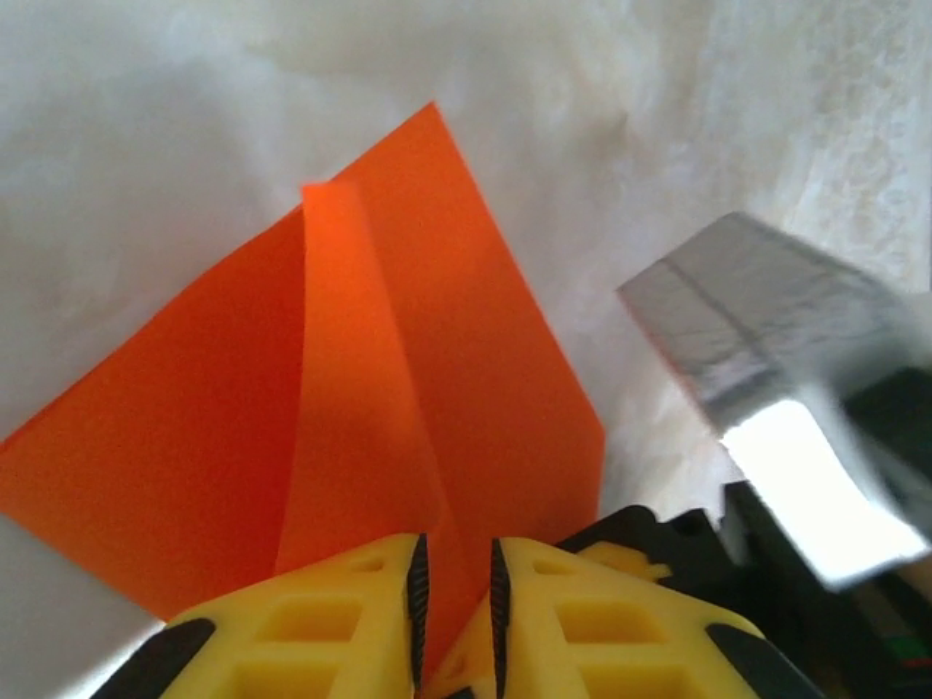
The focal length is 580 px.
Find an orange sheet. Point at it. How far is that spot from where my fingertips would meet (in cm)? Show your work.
Where the fingertips would meet: at (461, 563), depth ≈ 9.4 cm
Orange sheet: at (360, 382), depth ≈ 10.9 cm
Ahead = object depth − fingertip depth = 10.9 − 9.4 = 1.5 cm
Right of the fingertips ≈ -1.9 cm
Down from the fingertips ≈ -2.9 cm
Distance = √(ahead² + right² + down²) = √(1.5² + (-1.9)² + (-2.9)²) = 3.8 cm
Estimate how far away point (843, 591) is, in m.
0.101
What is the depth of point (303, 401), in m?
0.101
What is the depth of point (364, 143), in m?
0.105
